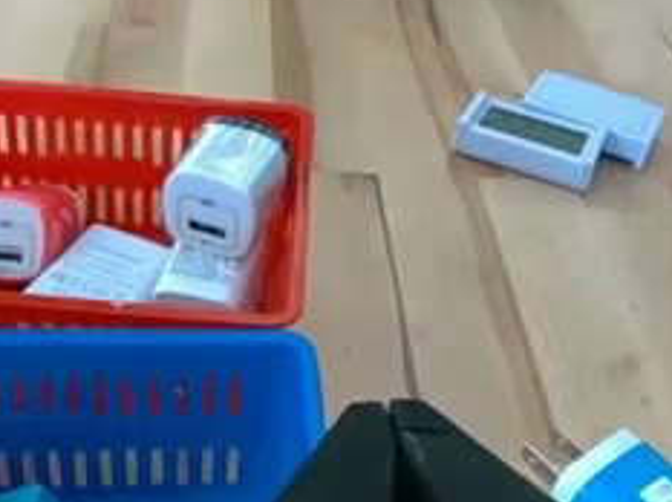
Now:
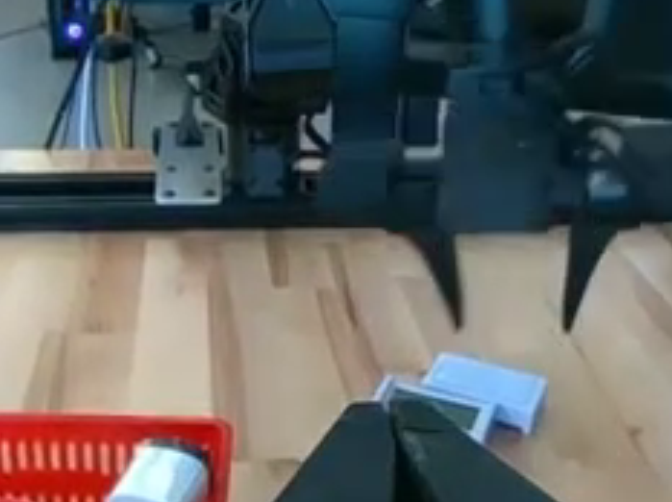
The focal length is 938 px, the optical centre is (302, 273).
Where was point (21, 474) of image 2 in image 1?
[59, 157]
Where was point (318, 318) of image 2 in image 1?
[397, 28]
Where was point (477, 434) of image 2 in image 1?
[584, 160]
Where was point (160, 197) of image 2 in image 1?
out of view
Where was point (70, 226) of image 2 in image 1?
out of view
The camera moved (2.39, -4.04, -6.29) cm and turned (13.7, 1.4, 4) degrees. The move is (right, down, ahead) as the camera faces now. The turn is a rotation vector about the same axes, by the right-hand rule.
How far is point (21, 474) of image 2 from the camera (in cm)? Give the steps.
Same point in image 1: (59, 157)
Lens distortion: small
Corrected for the turn = (59, 157) rotated by (-13.7, -1.4, -4) degrees = (34, 400)
Parallax in y = 400 - 474 = -74 px
Pixels from centre = 400 - 273 = 127 px
Depth = (focal length × move down - pixels from centre × move ahead) / parallax = (938 × (-4.04) - 127 × (-6.29)) / (-74) = (-3789.52 - (-798.83)) / (-74) = -2990.69 / (-74) = 40.4 cm
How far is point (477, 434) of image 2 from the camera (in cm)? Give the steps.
Same point in image 1: (584, 160)
Lens distortion: small
Corrected for the turn = (584, 160) rotated by (-13.7, -1.4, -4) degrees = (558, 367)
Parallax in x = 558 - 477 = 81 px
Pixels from centre = 558 - 302 = 256 px
Depth = (focal length × move right - pixels from centre × move ahead) / parallax = (938 × 2.39 - 256 × (-6.29)) / 81 = (2241.82 - (-1610.24)) / 81 = 3852.06 / 81 = 47.6 cm
